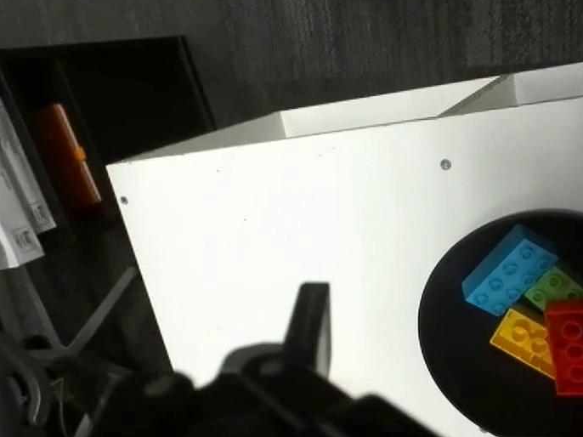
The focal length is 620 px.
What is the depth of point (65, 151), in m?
1.126
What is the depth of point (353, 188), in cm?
47.8
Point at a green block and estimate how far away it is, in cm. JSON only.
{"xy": [555, 286], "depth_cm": 40.4}
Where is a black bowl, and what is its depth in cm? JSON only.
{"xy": [495, 388], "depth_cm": 45.1}
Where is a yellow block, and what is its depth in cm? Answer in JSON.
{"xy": [517, 337], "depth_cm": 42.4}
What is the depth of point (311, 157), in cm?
48.0
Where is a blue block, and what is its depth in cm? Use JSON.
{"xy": [521, 258], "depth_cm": 38.6}
